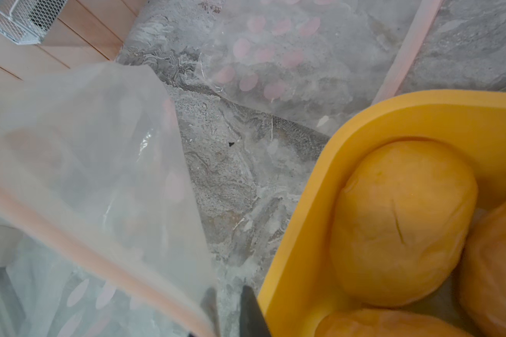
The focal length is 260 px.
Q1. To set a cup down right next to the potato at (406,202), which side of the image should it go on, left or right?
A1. Right.

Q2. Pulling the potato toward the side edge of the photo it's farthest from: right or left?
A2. Left.

